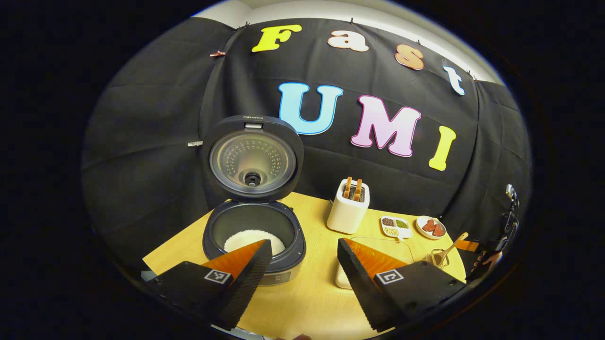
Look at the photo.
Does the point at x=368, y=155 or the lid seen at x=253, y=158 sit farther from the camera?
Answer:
the point at x=368, y=155
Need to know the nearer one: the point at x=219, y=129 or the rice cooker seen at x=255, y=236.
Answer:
the point at x=219, y=129
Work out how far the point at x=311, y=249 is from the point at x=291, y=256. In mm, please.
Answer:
205 millimeters
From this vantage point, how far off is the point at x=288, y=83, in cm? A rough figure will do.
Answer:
66 centimeters
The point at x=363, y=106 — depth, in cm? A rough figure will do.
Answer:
62 centimeters
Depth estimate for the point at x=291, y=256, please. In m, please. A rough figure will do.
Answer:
0.25 meters
